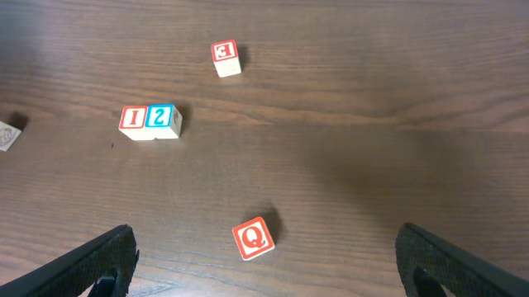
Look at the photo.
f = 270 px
From the viewpoint of someone looking out from the camera, is the pale block at (x=133, y=129) on their right or left?
[a] left
[b] right
Answer:
a
Suppose a bug flipped the camera feed horizontally. Would the cube at (x=225, y=53) then show up to the left or right of the pale block at (x=133, y=129)?
[a] right
[b] left
Answer:
b
